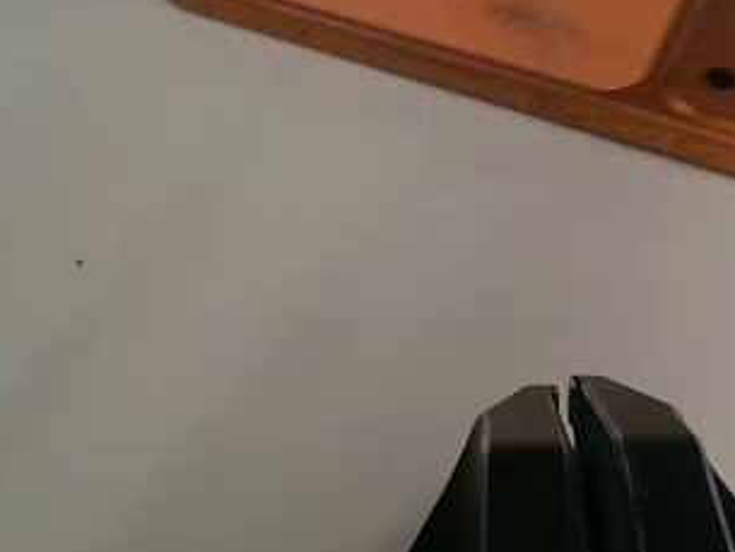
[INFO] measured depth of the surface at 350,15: 19.2 centimeters
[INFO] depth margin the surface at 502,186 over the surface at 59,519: 3.7 centimeters
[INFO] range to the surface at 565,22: 18.8 centimeters
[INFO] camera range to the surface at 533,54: 18.2 centimeters
